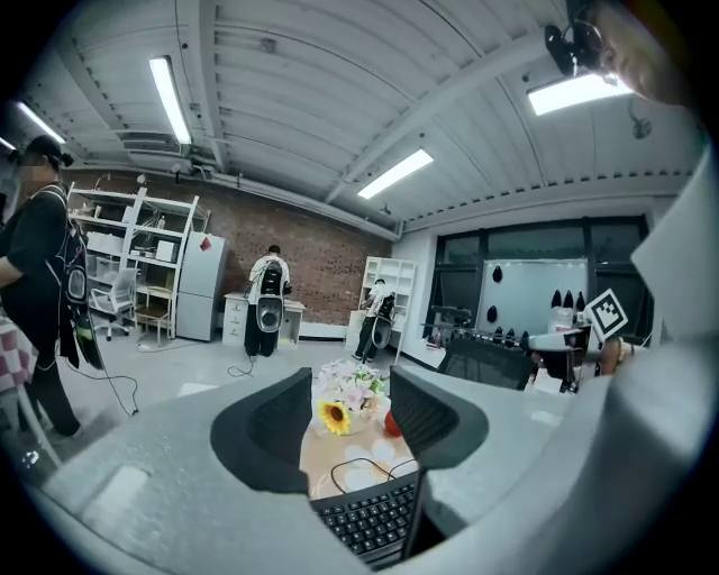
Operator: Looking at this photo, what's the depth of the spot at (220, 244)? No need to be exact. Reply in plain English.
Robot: Around 2.0 m.
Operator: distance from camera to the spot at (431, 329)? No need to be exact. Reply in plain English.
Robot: 3.3 m or so.
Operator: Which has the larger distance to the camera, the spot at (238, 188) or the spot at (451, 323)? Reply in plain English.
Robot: The spot at (451, 323), by depth.
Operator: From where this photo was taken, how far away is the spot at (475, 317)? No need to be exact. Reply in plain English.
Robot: I'd estimate 2.5 m.
